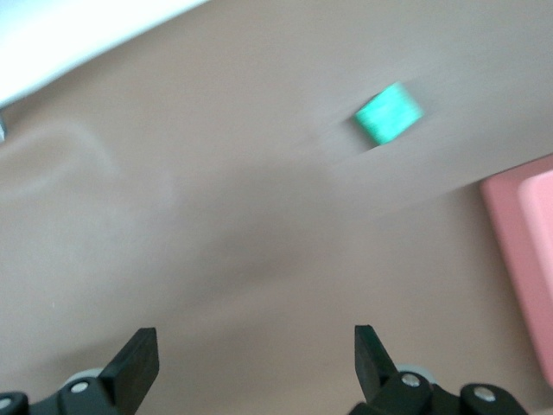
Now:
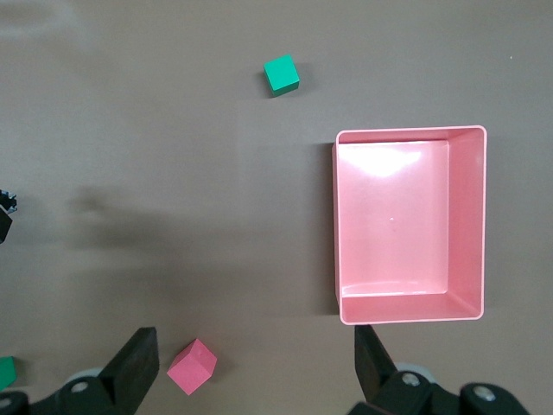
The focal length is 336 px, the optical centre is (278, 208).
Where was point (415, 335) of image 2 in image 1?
out of view
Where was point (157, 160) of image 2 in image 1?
[249, 279]
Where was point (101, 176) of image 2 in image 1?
[188, 319]
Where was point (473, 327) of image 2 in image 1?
out of view
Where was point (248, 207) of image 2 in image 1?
[388, 303]
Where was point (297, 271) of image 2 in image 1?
[482, 364]
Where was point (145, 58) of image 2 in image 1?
[190, 156]
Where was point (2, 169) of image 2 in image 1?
[75, 342]
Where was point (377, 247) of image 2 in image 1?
out of view
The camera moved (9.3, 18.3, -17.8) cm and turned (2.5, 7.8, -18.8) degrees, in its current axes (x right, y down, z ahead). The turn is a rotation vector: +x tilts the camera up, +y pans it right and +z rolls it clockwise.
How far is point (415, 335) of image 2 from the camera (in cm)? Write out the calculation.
In image 1: out of view, so can't triangulate
Depth by eye ~ 66.1 cm
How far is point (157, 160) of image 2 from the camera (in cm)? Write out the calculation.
In image 1: (249, 279)
Lens distortion: small
Without the rotation = (249, 279) rotated by (-2.5, -7.8, 18.8) degrees = (178, 275)
Disparity in y = 275 - 160 = 115 px
Pixels from centre = 275 - 208 = 67 px
Depth = (focal length * move down - pixels from centre * move ahead) / disparity = (336 * 18.3 - 67 * (-17.8)) / 115 = (6148.8 - (-1192.6)) / 115 = 7341.4 / 115 = 63.8 cm
